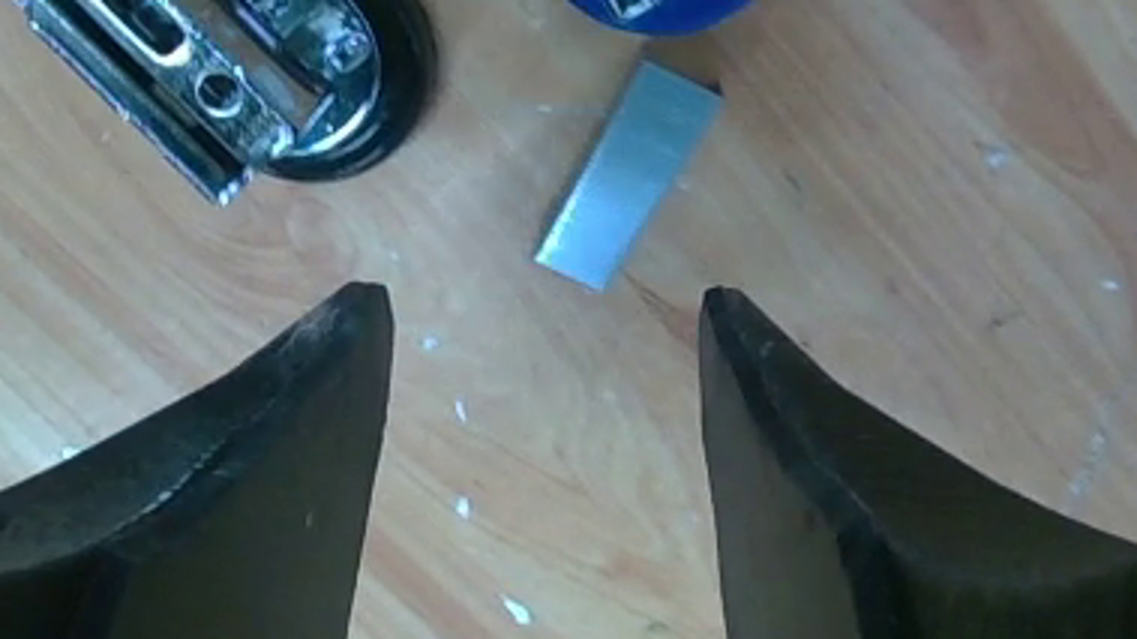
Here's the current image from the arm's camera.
What is the real-world size of the small grey bar at pixel (664,115) at its longest? Tell me briefly.
Answer:
I make the small grey bar at pixel (664,115) about 3.6 cm.
Measure the width of the small grey bar at pixel (664,115) from the image. Tell me briefly.
Answer:
1.2 cm or so.
